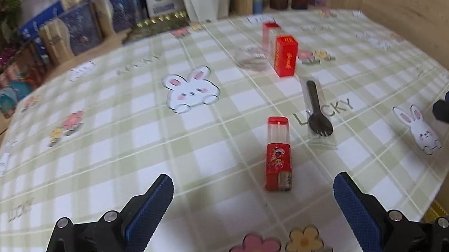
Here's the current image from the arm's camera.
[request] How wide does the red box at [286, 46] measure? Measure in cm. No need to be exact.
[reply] Somewhere near 3 centimetres.
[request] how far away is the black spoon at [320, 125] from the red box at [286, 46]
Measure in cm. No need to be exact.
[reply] Roughly 11 centimetres.
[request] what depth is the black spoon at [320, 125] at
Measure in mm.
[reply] Approximately 220 millimetres.
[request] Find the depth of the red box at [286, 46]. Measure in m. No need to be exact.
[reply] Around 0.25 metres.
